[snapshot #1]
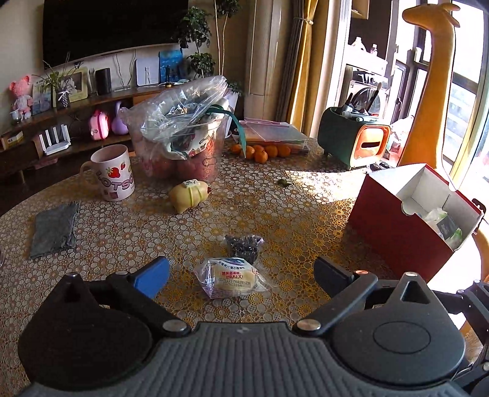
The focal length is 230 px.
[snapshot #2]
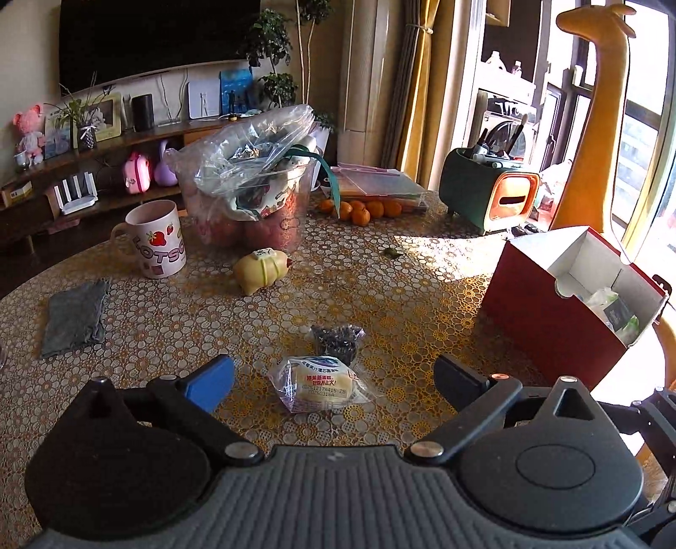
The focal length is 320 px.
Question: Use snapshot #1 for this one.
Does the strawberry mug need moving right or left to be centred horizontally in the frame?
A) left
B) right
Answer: B) right

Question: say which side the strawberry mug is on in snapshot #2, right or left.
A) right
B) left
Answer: B) left

